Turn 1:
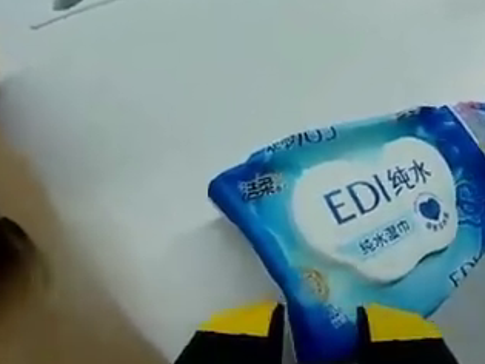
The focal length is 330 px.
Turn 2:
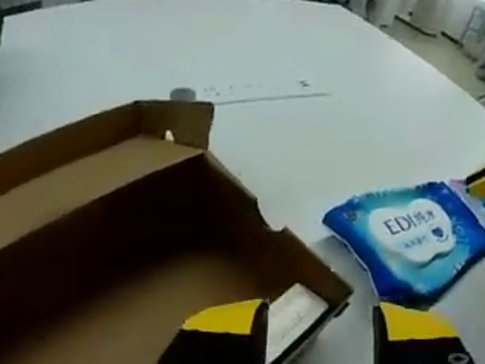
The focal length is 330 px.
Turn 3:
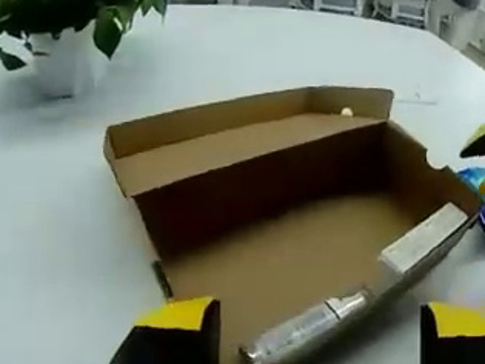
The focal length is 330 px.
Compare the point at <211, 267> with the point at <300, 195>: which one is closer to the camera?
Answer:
The closer one is the point at <211, 267>.
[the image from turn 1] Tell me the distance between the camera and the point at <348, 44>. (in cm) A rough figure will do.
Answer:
It's 27 centimetres away.
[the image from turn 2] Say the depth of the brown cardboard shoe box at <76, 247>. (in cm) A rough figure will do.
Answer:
Close to 22 centimetres.
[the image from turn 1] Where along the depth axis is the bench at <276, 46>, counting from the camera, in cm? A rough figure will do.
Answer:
The bench at <276, 46> sits about 26 centimetres away.
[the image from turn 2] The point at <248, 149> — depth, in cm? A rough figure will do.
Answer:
The point at <248, 149> sits about 40 centimetres away.
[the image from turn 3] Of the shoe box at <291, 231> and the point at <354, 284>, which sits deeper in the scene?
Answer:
The shoe box at <291, 231> sits farther back.
